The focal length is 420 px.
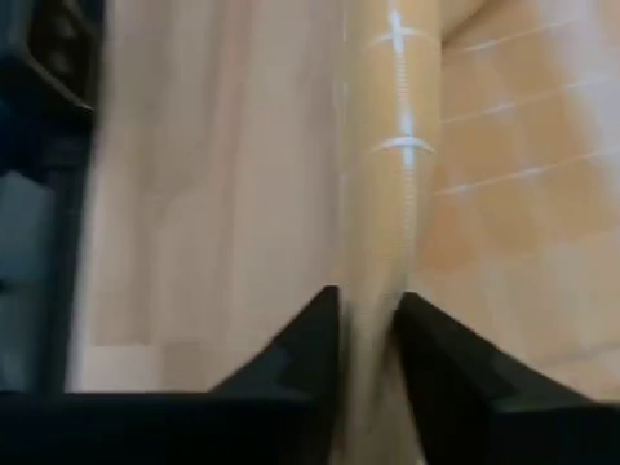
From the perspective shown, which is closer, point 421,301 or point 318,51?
point 421,301

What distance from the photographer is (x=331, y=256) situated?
0.583 ft

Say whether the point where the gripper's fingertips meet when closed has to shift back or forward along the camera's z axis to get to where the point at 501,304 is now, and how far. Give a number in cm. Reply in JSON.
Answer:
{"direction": "forward", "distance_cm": 5.3}

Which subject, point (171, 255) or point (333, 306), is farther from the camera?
point (171, 255)

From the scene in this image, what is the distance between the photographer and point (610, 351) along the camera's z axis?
15.4cm

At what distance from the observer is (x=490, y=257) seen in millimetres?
166

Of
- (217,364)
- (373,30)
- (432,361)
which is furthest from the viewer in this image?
(217,364)

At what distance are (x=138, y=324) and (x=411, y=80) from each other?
142 mm

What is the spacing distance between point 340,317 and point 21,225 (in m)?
0.170

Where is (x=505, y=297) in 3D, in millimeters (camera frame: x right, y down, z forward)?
(78, 26, 162)

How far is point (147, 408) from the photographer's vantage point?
1.38 inches

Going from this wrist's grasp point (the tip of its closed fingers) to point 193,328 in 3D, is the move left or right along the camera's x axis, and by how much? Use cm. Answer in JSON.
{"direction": "left", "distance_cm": 6.4}

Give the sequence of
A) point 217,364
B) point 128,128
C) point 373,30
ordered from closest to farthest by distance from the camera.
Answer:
point 373,30
point 217,364
point 128,128

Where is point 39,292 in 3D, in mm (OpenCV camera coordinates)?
(-116, 26, 184)

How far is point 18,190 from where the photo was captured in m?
0.198

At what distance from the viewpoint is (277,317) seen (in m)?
0.172

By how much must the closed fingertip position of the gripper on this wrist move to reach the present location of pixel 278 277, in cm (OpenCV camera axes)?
(-2.9, 0.0, 6.8)

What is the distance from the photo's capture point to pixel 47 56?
17.7 cm

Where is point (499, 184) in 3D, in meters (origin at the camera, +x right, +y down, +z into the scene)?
(0.081, -0.021, 0.173)

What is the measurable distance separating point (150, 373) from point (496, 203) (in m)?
0.158

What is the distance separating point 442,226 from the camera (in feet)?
0.560

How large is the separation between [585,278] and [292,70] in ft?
0.526

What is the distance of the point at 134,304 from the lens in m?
0.178

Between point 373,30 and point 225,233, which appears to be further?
point 225,233

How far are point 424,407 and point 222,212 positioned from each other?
0.129m

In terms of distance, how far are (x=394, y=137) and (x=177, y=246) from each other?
0.381ft

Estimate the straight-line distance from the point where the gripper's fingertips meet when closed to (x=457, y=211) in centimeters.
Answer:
8.3
